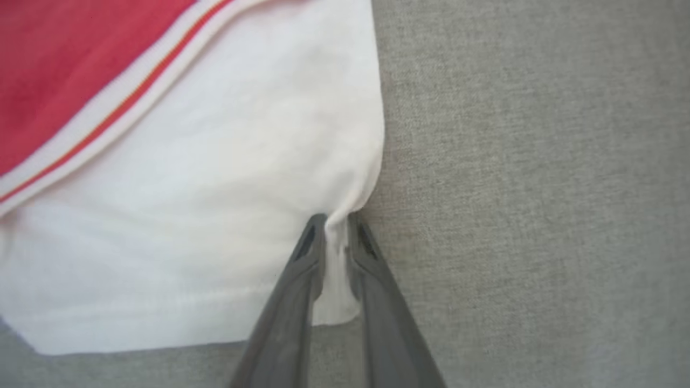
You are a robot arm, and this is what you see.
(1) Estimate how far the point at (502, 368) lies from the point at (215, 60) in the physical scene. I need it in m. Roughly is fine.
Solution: 0.15
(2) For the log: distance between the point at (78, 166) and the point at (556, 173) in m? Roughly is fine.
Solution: 0.17
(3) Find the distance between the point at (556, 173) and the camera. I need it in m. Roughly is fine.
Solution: 0.09
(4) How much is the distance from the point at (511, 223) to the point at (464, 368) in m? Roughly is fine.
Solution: 0.05
